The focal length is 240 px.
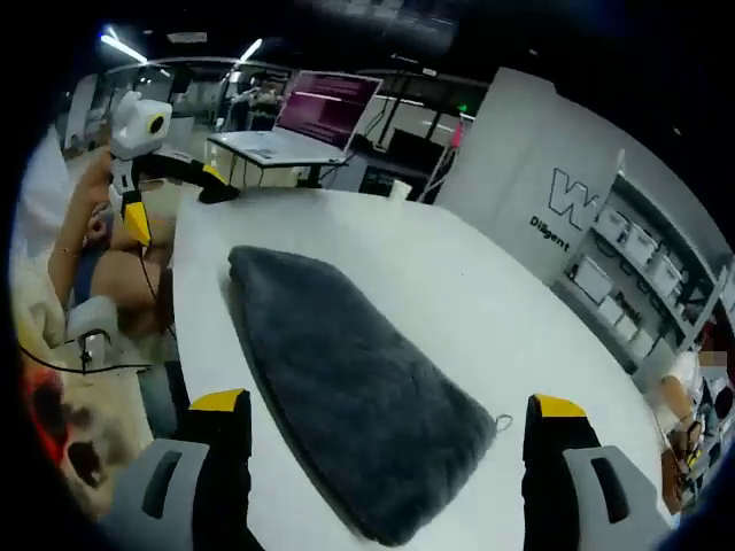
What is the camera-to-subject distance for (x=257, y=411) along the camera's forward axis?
18.2 centimetres

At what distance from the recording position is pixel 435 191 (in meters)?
2.777

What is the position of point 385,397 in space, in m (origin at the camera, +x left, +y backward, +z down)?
(-0.005, -0.216, 0.107)

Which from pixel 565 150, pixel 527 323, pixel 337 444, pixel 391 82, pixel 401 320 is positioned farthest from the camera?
pixel 391 82

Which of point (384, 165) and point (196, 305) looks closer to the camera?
point (196, 305)

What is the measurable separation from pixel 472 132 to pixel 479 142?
16.1 centimetres

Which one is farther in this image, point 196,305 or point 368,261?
point 368,261

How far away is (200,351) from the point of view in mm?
197

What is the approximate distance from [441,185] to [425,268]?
2555mm

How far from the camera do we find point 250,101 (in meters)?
2.760

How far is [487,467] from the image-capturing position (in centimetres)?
20.6

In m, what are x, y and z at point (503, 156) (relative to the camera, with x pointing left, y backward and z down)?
(-1.381, -2.182, -1.445)

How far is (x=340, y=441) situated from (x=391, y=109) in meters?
4.966

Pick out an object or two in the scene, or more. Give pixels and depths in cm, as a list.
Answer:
- towel (356, 396): 20.5 cm
- laptop (301, 121): 58.0 cm

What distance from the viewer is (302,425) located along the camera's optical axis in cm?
16.9

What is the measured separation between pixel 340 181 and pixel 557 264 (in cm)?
242.5

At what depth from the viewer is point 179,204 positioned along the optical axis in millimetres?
375

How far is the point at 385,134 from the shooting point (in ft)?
12.967
